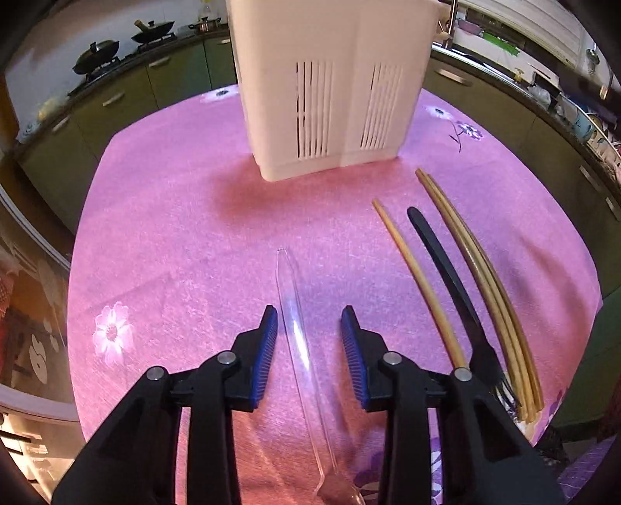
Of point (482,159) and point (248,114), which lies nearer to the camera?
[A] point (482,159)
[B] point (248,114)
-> [B]
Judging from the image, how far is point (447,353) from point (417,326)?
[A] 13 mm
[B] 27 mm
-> [B]
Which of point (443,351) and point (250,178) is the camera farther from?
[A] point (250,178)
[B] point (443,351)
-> [A]
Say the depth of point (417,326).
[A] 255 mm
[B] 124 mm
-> [B]
